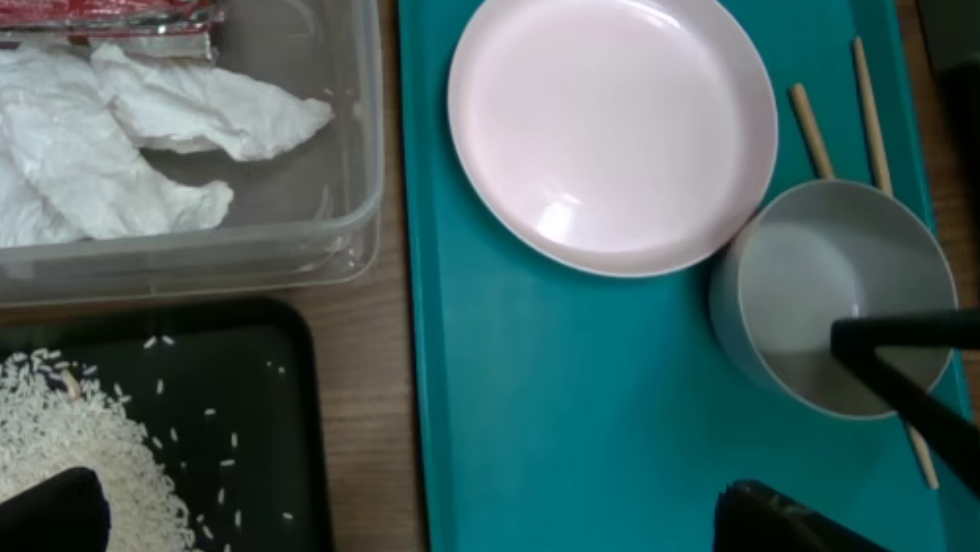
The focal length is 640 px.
Is the strip of image to the left of the white tissue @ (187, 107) wider than the strip to its right? Return JSON.
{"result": "no"}

If only the right half of the picture were kept, would the white tissue be cropped out? Return JSON.
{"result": "yes"}

